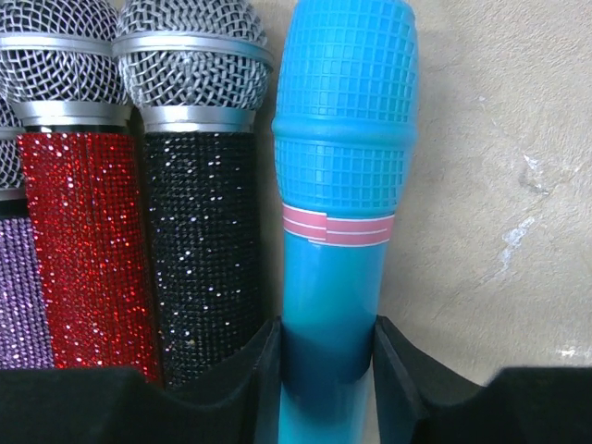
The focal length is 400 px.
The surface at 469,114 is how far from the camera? 5.5 in or so.
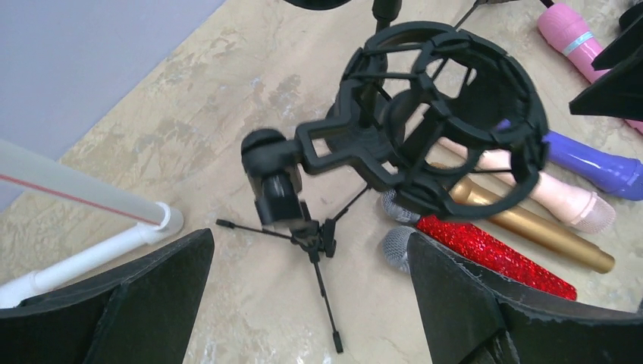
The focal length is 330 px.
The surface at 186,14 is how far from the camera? 19.2 in or so.
